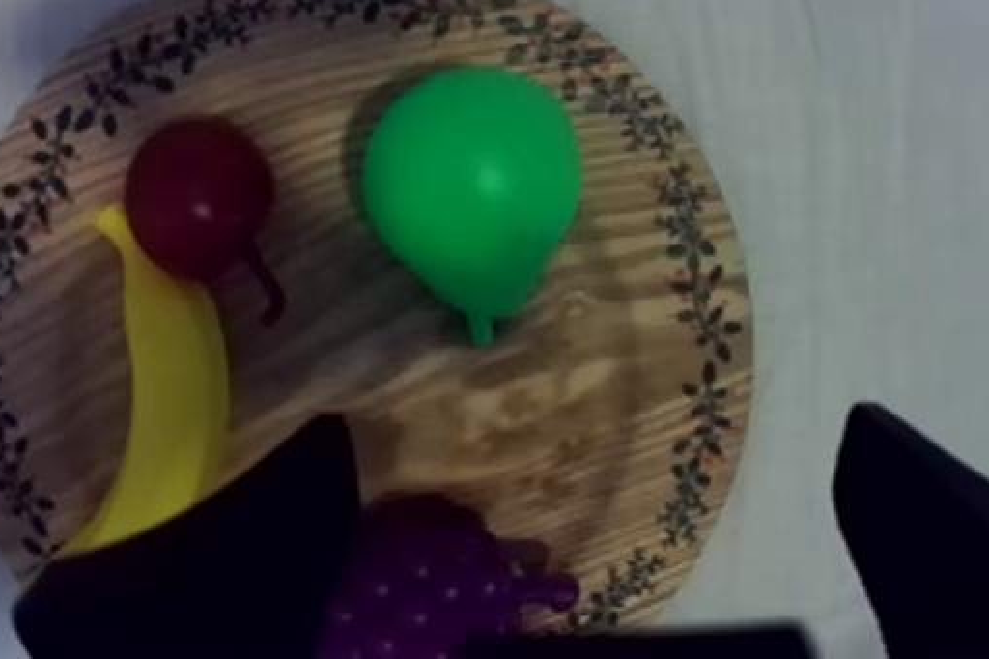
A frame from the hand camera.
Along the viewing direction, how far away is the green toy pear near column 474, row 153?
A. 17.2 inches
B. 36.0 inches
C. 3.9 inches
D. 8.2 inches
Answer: D.
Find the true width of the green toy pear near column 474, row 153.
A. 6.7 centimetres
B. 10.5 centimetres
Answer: A.
